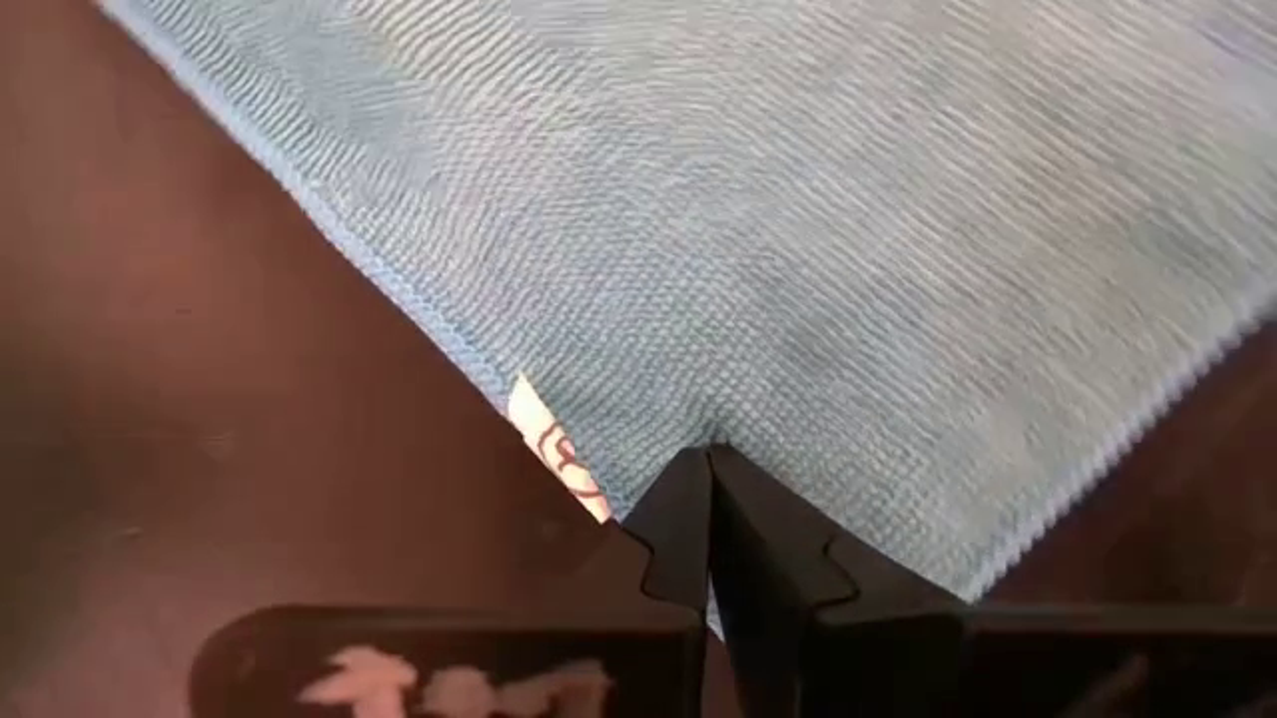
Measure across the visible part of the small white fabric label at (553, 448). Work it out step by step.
True size ≈ 2.7 cm
Opposite edges: (512, 391), (606, 520)
Size in pixels = √((606 - 512)² + (520 - 391)²) = 160 px
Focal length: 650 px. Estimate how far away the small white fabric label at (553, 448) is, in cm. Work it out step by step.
Depth = focal length · true size / size in pixels = 650 · 2.7 / 160 = 11.0 cm
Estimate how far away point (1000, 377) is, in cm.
10.0
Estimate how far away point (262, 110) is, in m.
0.12
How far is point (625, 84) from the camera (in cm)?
10.7
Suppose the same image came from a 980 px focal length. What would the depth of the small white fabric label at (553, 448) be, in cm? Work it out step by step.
Depth = focal length · true size / size in pixels = 980 · 2.7 / 160 = 16.5 cm
